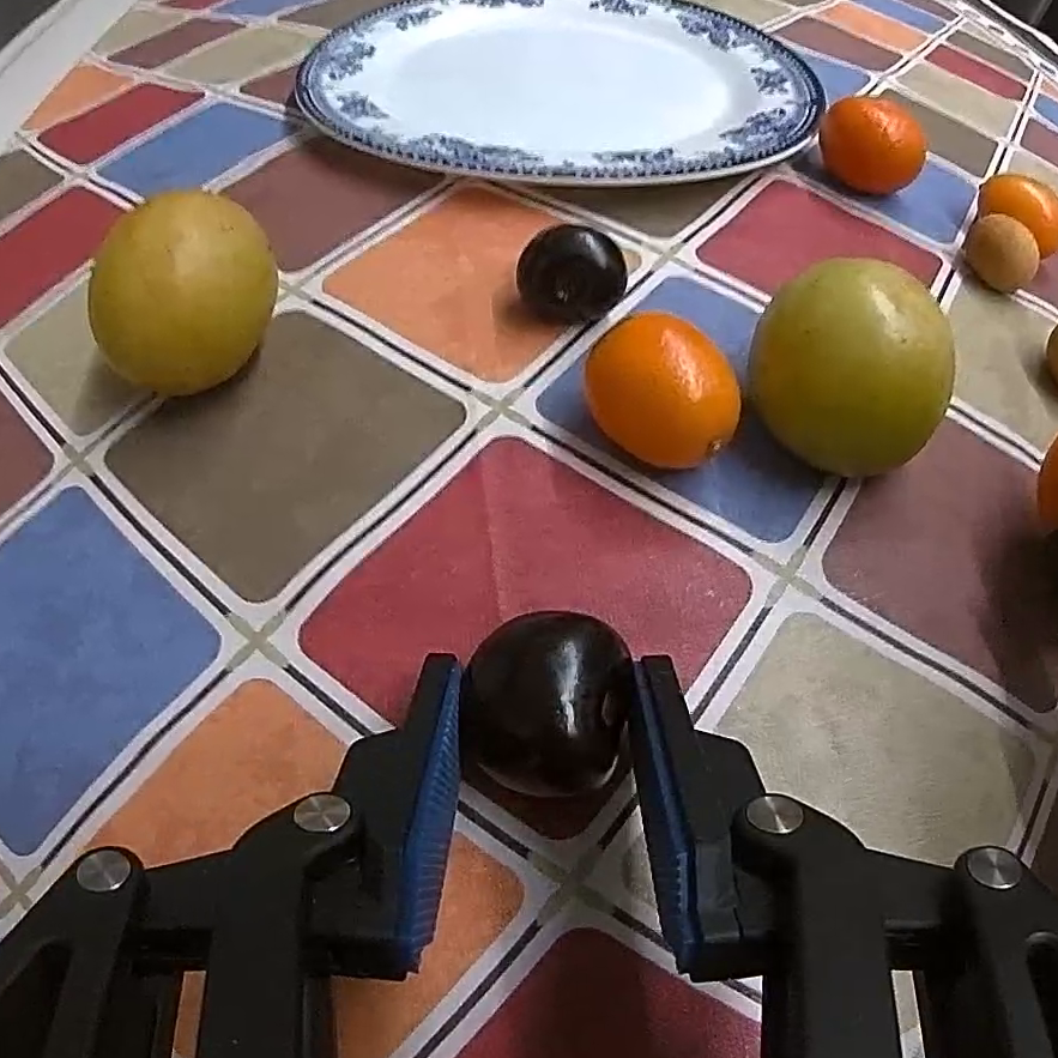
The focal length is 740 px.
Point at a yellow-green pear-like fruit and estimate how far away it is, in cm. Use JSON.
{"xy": [181, 289], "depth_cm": 14.2}
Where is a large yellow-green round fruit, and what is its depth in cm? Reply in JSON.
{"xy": [852, 367], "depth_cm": 13.7}
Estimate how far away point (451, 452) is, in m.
0.163
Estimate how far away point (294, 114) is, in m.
0.258
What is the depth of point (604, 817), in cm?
11.9
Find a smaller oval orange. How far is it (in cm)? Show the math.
Position in the image: (660, 388)
Endpoints: (604, 335), (718, 449)
Span in pixels = √((718 − 604)² + (449 − 335)²) = 161 px
Real span ≈ 3.3 cm
Distance from the camera = focal length × real span ÷ span in pixels = 740 × 3.3 ÷ 161 = 15.2 cm
